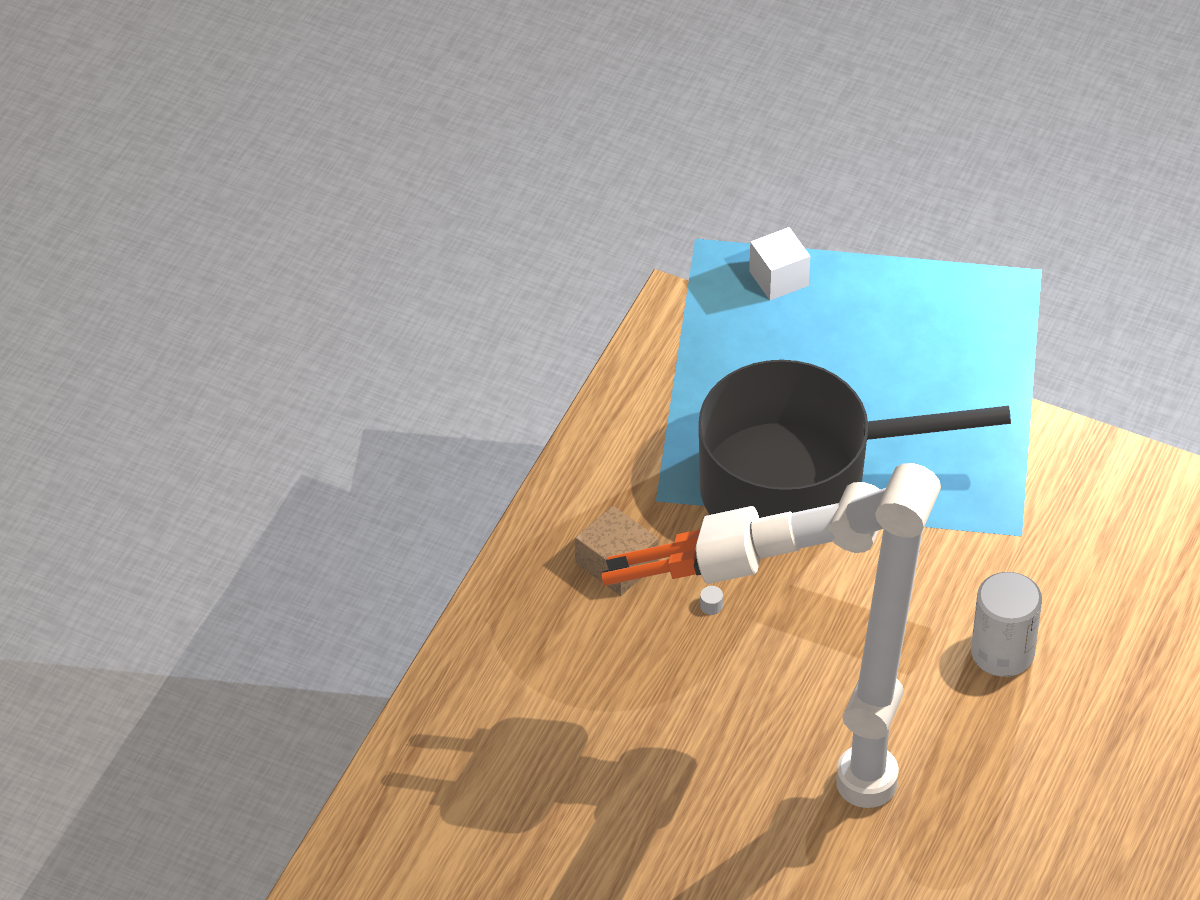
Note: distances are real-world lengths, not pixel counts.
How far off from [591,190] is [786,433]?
1.39 metres

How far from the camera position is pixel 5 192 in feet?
20.22

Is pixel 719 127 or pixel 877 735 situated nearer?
pixel 877 735

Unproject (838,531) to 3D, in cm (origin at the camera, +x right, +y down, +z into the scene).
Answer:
(25.8, 8.8, 432.2)

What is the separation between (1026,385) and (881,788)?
0.66 metres

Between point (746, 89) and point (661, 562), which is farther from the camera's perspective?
point (746, 89)

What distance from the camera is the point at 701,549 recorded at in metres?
4.33

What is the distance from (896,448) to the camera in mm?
4838

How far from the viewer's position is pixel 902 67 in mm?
6330

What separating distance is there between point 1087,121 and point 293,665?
158.9cm

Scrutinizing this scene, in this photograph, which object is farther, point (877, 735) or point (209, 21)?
point (209, 21)

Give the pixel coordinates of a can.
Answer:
(1006, 624)

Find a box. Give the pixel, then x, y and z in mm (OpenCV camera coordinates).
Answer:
[611,541], at (13, 107, 4685)

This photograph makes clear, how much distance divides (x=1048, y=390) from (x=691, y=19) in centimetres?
93.6

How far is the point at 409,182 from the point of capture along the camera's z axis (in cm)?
617.4

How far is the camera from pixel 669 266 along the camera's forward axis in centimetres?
606.1

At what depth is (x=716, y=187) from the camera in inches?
242.74

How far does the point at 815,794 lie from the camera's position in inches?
177.80

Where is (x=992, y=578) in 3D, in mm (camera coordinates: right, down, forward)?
(449, 147, 4573)
